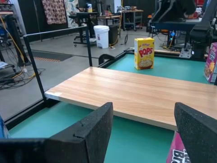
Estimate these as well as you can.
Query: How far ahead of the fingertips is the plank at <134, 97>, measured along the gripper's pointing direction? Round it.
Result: For the fingertips to be even with the plank at <134, 97>, the arm must advance 21 cm.
